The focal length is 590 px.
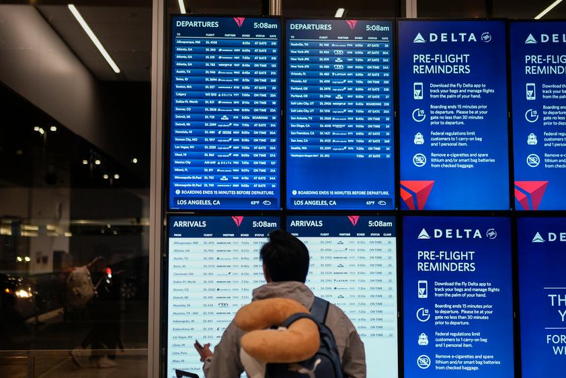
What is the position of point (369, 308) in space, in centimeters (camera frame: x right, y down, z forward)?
(66, 92, 452)

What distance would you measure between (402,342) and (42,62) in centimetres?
478

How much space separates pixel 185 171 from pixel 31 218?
3522 millimetres

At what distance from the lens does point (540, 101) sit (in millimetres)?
4753

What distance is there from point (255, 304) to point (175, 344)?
6.98 ft

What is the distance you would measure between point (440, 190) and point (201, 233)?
1905 mm

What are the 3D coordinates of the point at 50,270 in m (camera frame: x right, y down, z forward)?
(-2.80, 0.98, 6.97)

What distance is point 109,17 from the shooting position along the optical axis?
228 inches

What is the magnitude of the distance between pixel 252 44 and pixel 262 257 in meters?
2.42

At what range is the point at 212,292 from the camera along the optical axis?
4.46 metres

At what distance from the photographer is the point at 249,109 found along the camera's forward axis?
15.1 ft

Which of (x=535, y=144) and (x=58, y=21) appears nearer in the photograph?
(x=535, y=144)

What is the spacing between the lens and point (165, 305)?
4.41 meters

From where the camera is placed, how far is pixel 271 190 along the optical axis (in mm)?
4573

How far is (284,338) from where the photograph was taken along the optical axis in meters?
2.34

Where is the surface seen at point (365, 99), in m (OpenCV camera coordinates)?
(0.65, -0.71, 4.68)

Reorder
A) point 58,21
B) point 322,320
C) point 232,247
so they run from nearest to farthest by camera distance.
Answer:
1. point 322,320
2. point 232,247
3. point 58,21

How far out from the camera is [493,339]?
14.9ft

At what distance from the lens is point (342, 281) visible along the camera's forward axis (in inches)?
179

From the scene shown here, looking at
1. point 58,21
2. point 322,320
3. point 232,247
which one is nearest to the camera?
point 322,320

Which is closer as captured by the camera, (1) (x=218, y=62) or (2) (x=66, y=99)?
(1) (x=218, y=62)

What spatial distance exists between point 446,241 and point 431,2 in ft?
7.11

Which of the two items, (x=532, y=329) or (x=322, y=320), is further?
(x=532, y=329)
